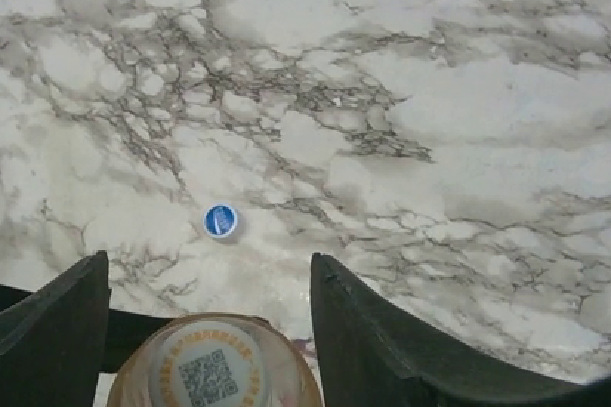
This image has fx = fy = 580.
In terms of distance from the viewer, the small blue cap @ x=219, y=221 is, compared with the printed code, farther.
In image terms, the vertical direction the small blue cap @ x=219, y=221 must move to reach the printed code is down.
